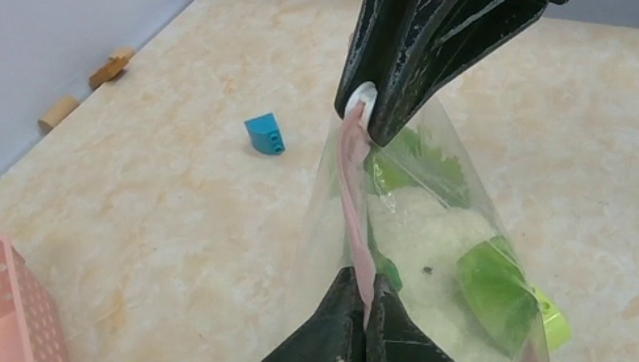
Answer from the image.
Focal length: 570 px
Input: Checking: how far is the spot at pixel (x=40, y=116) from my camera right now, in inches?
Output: approximately 29 inches
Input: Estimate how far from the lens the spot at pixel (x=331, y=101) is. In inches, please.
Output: approximately 26 inches
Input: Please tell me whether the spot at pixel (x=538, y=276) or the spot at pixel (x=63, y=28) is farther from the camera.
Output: the spot at pixel (x=63, y=28)
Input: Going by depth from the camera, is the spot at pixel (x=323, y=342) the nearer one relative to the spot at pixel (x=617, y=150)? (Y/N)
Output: Y
